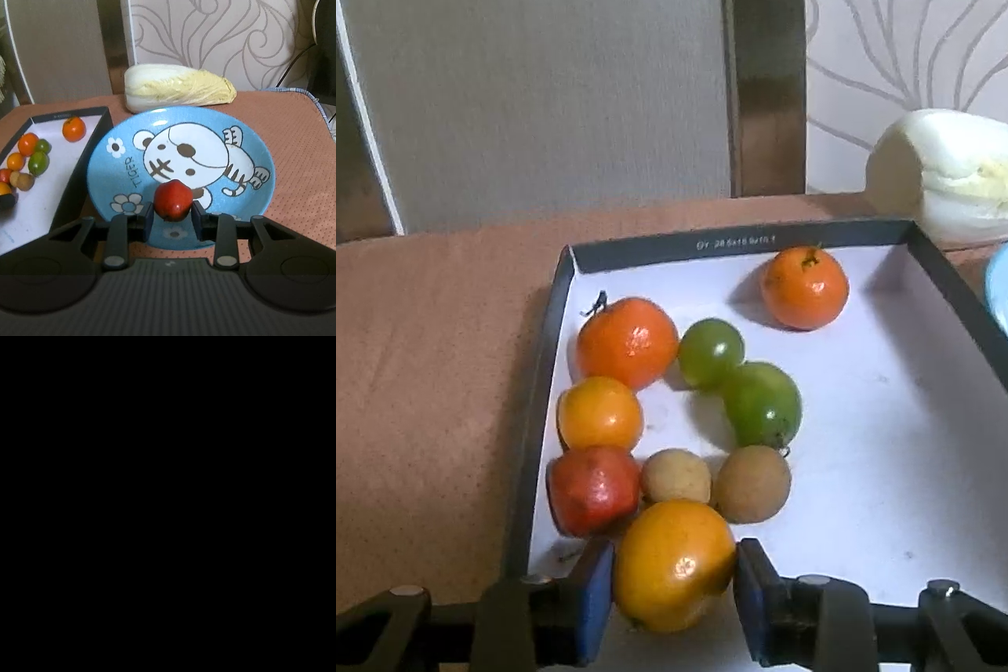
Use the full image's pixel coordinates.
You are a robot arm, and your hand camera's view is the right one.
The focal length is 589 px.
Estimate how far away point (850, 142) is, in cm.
46.0
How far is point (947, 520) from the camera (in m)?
0.183
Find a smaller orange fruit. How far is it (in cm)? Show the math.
Location: (598, 413)
Endpoints: (556, 412), (643, 413)
Apparent size = sqrt((643 - 556)^2 + (413 - 412)^2) = 87 px
True size: about 3.1 cm
Depth = focal length * true size / apparent size = 589 * 3.1 / 87 = 21.0 cm
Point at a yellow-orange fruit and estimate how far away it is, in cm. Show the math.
Location: (672, 562)
Endpoints: (624, 615), (718, 513)
Apparent size = sqrt((718 - 624)^2 + (615 - 513)^2) = 139 px
True size: about 3.3 cm
Depth = focal length * true size / apparent size = 589 * 3.3 / 139 = 14.0 cm
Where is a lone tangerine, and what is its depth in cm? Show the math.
Location: (806, 287)
Endpoints: (784, 249), (823, 326)
Apparent size = sqrt((823 - 784)^2 + (326 - 249)^2) = 86 px
True size: about 3.8 cm
Depth = focal length * true size / apparent size = 589 * 3.8 / 86 = 26.0 cm
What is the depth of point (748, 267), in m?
0.272
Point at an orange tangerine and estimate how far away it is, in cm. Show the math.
Location: (627, 342)
Endpoints: (578, 331), (678, 352)
Apparent size = sqrt((678 - 578)^2 + (352 - 331)^2) = 102 px
True size: about 4.0 cm
Depth = focal length * true size / apparent size = 589 * 4.0 / 102 = 23.1 cm
